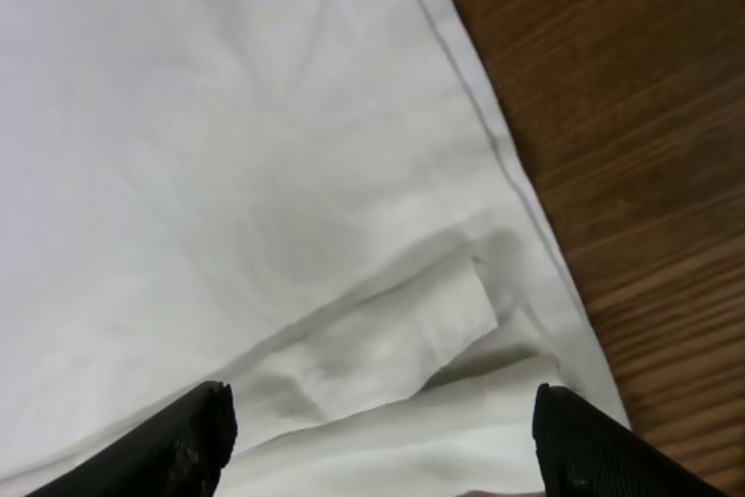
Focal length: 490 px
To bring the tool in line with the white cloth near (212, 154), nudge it left.
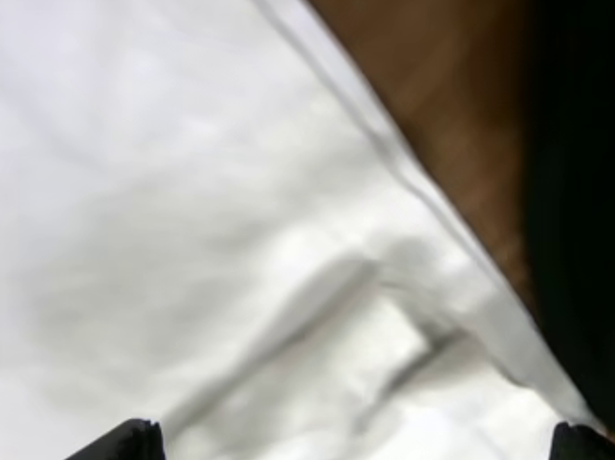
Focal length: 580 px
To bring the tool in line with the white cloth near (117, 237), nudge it left.
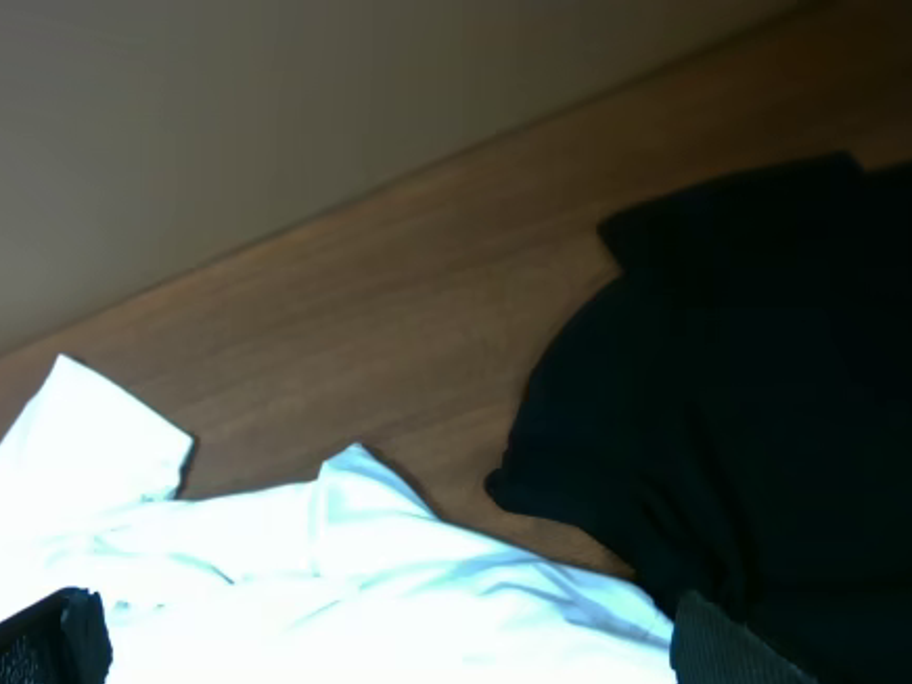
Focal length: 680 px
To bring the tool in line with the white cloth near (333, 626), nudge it left.
